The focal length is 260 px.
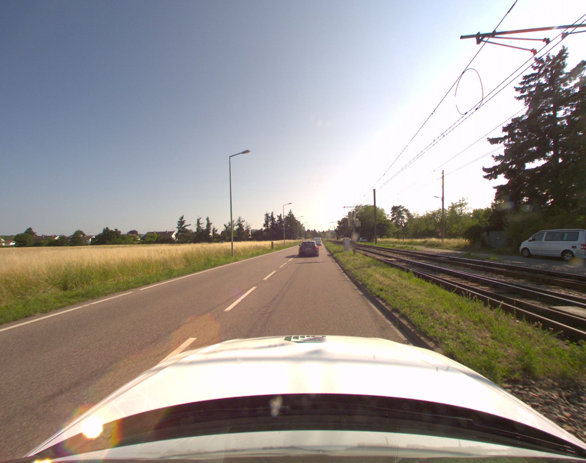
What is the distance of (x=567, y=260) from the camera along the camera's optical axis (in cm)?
1459

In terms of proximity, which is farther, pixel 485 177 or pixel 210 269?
pixel 485 177

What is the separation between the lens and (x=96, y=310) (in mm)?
5973

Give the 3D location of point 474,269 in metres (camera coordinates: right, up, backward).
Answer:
(8.58, -1.80, -11.75)

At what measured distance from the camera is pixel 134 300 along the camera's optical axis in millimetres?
6845

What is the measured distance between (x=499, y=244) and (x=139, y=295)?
105ft

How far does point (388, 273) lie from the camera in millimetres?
8471

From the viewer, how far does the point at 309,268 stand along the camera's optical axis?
13945mm

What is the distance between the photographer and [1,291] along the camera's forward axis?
21.3ft

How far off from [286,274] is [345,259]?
625 centimetres

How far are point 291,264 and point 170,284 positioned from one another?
8.54 metres

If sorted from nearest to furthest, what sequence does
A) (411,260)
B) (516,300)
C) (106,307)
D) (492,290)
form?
1. (516,300)
2. (106,307)
3. (492,290)
4. (411,260)

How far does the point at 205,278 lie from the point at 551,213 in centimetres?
2802

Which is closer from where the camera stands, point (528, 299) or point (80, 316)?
point (80, 316)

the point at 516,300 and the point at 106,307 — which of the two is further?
the point at 106,307

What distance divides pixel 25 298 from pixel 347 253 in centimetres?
1861

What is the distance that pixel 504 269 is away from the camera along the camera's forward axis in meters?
10.4

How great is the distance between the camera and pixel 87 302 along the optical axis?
684cm

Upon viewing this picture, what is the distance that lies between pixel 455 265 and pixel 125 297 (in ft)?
49.3

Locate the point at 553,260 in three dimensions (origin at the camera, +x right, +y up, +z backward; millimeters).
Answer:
(16415, -1796, -15510)

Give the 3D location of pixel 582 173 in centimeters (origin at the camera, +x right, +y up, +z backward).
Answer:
(2189, 429, -1873)

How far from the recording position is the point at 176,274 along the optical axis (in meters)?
11.6

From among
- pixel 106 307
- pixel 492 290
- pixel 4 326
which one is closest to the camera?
pixel 4 326
